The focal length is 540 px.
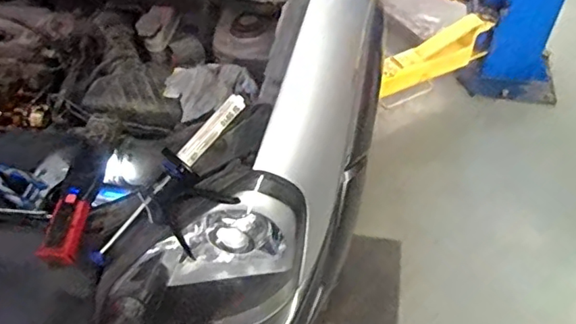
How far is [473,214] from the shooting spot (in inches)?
88.17

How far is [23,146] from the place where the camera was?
0.998 metres

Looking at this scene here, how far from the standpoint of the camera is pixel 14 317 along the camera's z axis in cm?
91.0

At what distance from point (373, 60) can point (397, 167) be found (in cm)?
92.4

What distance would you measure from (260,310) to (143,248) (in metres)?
0.234

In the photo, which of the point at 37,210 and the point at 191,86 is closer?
the point at 37,210

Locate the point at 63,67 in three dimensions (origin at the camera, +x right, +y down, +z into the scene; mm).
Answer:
(-595, -249, 1399)

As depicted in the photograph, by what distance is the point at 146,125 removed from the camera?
115.2cm

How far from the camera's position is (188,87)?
114.2 centimetres

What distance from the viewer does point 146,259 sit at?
36.77 inches

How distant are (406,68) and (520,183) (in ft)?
2.262

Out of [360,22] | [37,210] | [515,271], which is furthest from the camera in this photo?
[515,271]

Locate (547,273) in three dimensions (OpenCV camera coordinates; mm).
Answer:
(1025, 439, 2163)

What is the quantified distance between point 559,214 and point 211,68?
70.05 inches

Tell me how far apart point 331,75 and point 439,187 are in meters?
1.196

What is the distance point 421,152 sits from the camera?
2238 millimetres

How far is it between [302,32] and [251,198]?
39.4cm

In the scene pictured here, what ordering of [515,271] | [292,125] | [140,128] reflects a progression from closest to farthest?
[292,125] < [140,128] < [515,271]

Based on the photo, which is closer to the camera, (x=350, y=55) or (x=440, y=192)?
(x=350, y=55)

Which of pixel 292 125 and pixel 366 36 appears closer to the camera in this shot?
pixel 292 125

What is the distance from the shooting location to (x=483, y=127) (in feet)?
8.525

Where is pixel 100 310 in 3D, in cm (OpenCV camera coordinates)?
(-31.2, 24.7, 88.0)

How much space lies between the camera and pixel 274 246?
0.986 meters
